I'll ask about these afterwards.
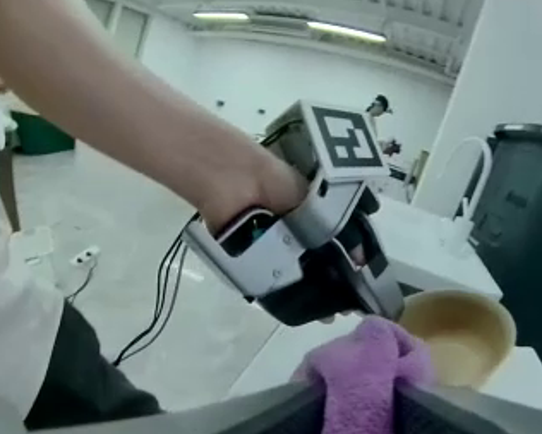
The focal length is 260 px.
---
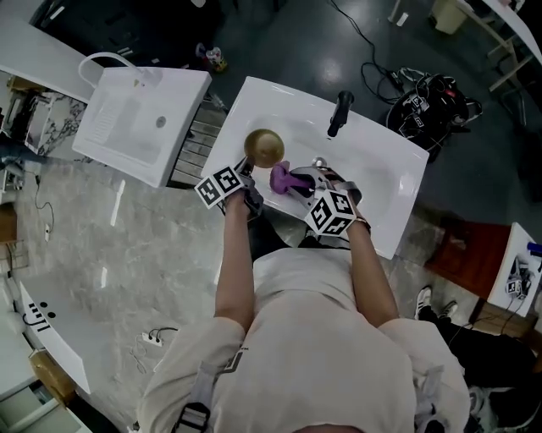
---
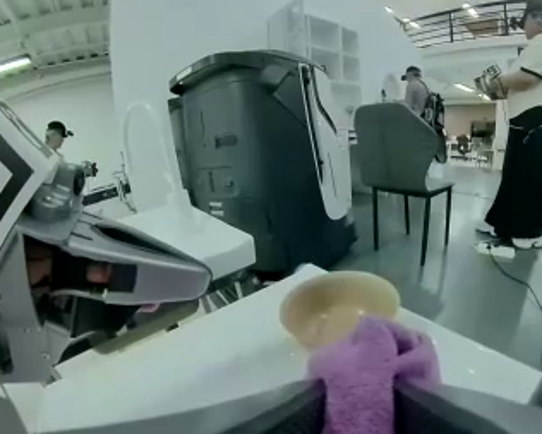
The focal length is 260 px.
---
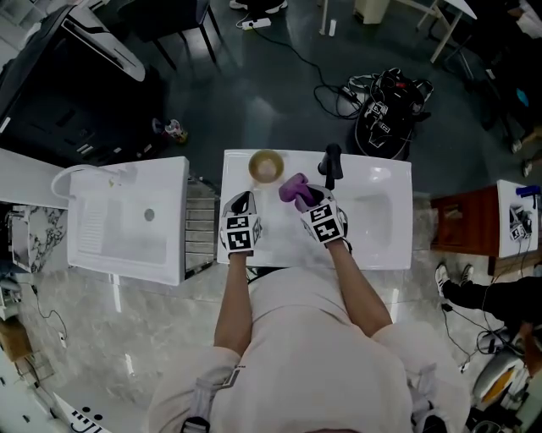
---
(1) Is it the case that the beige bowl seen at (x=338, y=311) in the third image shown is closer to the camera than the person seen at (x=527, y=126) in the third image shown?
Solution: Yes
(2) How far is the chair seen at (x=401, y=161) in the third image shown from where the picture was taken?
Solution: The camera is 1.025 m from the chair seen at (x=401, y=161) in the third image shown.
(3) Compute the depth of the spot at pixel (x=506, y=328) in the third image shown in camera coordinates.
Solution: Estimated at 0.617 m.
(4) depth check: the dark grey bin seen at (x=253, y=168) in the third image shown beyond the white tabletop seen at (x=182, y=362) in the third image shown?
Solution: Yes
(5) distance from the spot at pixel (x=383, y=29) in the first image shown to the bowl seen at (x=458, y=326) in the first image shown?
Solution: approx 4.053 m
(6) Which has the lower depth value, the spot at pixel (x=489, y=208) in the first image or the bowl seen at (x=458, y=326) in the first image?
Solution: The bowl seen at (x=458, y=326) in the first image sits closer.
